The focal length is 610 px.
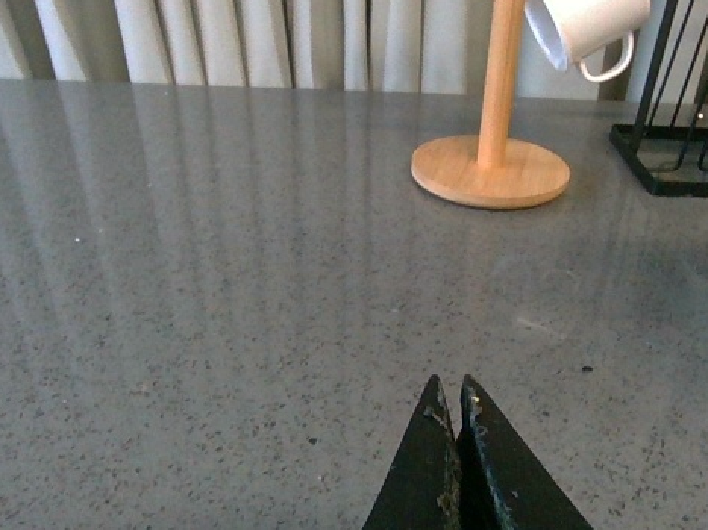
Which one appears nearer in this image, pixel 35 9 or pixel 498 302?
pixel 498 302

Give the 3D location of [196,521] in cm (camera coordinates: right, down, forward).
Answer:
(-5.7, 9.3, 22.2)

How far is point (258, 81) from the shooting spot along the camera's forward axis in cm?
69.7

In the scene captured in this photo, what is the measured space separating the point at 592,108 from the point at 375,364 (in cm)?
50.0

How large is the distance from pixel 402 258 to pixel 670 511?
20.7 centimetres

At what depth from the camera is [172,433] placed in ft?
0.847

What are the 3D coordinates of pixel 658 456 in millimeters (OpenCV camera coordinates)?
(128, 80, 247)

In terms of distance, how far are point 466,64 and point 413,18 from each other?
0.257 feet

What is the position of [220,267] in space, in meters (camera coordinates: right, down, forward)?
(-0.081, 0.001, 0.372)

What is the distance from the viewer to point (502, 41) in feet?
1.383

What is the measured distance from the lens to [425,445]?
0.079 meters

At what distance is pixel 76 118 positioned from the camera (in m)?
0.605

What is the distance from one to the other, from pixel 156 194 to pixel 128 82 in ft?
1.050

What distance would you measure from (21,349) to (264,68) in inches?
18.16

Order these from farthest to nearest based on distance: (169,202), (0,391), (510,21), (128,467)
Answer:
(169,202), (510,21), (0,391), (128,467)

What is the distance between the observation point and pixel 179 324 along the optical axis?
323 mm

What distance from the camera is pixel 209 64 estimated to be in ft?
2.241

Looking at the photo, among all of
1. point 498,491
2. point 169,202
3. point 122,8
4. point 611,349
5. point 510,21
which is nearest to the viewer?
point 498,491

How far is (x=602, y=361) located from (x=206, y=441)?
193mm

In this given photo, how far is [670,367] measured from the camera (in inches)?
11.60

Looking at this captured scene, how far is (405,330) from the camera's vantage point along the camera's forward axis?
320 mm

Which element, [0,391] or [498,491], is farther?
[0,391]

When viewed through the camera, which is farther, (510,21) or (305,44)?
(305,44)
